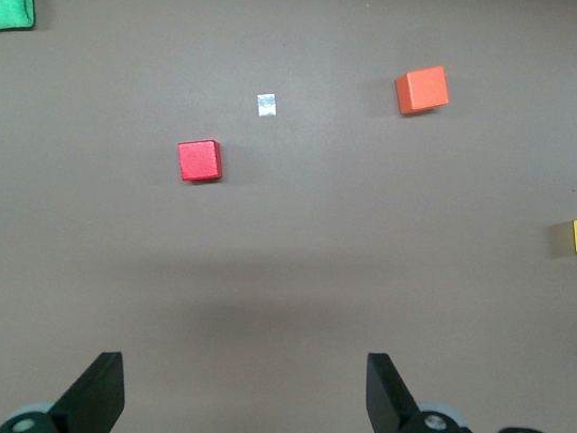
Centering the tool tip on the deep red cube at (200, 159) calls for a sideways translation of 0.08 m left.
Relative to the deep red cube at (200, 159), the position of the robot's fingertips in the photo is lower.
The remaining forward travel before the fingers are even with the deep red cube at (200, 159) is 0.39 m.
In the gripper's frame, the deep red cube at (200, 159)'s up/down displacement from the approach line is 0.09 m up.
